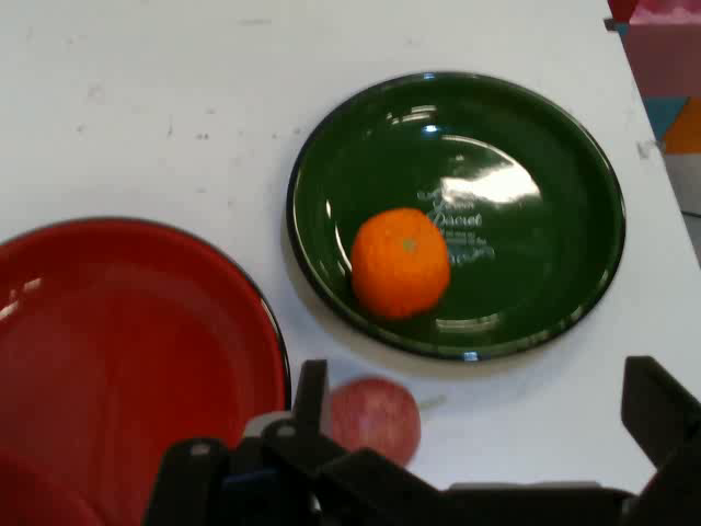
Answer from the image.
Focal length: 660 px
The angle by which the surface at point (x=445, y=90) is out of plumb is 36°.
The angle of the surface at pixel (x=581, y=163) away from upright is 46°.
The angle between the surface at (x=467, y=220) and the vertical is 90°.
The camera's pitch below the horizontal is 62°.
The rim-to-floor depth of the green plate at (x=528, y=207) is 2.9cm.
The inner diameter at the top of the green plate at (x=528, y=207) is 21.5cm.
